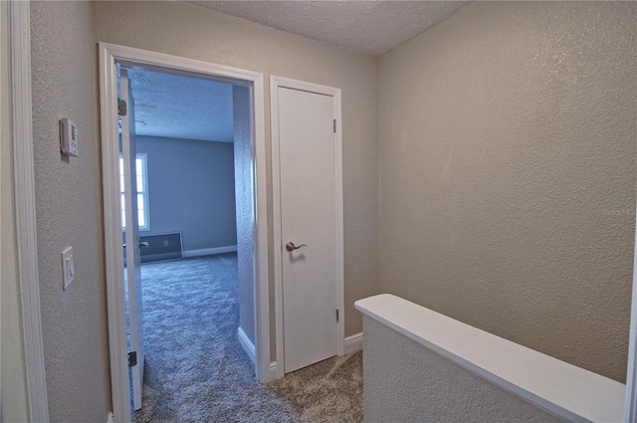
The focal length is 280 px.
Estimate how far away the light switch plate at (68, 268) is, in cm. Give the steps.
Opposite edges: (66, 247), (69, 286)
Physical size ≈ 12.2 cm
Apparent size = √((69 − 66)² + (286 − 247)²) = 39 px
Distance from the camera = focal length × physical size ÷ apparent size = 280 × 12.2 ÷ 39 = 87.6 cm
